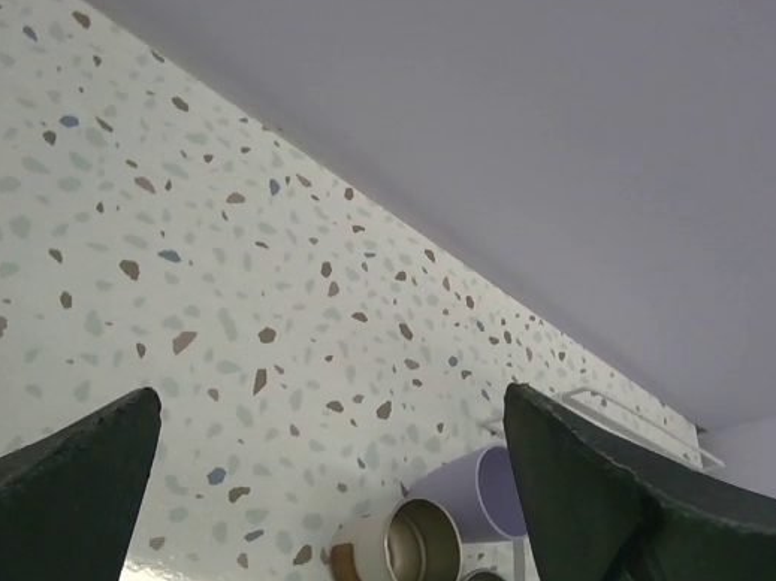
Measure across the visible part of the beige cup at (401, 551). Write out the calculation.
Real size ≈ 10.3 cm
Edge pixels: (331, 551), (459, 551)
Size in the image = 459 - 331 = 128 px
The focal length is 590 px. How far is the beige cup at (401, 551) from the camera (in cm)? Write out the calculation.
Depth = focal length · real size / size in the image = 590 · 10.3 / 128 = 47.5 cm
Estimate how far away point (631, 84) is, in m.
0.56
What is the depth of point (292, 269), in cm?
58.1
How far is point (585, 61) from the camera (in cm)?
55.4
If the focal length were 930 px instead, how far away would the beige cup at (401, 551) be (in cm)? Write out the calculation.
Depth = focal length · real size / size in the image = 930 · 10.3 / 128 = 74.8 cm
